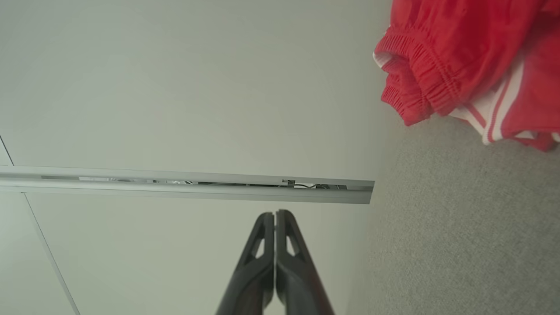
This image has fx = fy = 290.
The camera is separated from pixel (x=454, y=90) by 7.7 in.
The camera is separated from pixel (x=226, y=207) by 30.8 in.
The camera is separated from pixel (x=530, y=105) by 6.1 in.
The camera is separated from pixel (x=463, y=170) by 9.5 in.
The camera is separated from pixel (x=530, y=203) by 6.8 in.
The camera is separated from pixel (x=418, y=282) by 11.1 in.
